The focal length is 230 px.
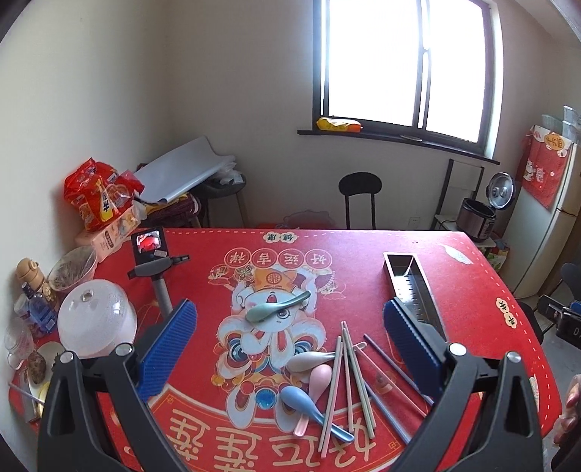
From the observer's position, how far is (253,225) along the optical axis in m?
1.553

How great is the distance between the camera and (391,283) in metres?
0.511

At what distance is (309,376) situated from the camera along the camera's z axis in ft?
1.178

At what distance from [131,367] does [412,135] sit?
1690 mm

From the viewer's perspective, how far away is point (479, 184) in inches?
52.39

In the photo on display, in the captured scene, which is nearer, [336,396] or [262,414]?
[262,414]

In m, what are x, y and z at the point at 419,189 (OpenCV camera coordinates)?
(0.877, -0.315, 1.406)

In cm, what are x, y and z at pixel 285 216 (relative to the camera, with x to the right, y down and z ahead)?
(-3.2, -12.5, 152.6)

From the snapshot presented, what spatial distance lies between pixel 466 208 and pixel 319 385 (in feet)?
4.685

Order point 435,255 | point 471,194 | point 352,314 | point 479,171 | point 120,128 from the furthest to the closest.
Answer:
point 471,194 → point 479,171 → point 120,128 → point 435,255 → point 352,314

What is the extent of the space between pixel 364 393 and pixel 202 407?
0.903 ft

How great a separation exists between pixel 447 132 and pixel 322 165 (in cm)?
101.9

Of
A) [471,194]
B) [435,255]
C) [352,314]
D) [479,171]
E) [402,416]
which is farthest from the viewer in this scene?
[471,194]

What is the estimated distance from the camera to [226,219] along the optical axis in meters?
1.486

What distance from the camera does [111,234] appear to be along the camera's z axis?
625mm

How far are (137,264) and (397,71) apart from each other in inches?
64.56

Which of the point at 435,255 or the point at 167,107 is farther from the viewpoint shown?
the point at 167,107

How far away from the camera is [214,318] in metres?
0.462

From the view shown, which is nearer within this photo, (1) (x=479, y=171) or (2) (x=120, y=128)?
(2) (x=120, y=128)

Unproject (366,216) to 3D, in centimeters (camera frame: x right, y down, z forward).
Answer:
(50.8, -13.2, 151.7)

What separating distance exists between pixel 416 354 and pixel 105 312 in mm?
495

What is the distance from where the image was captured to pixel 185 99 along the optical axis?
1.109m

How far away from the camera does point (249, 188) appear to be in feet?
4.639
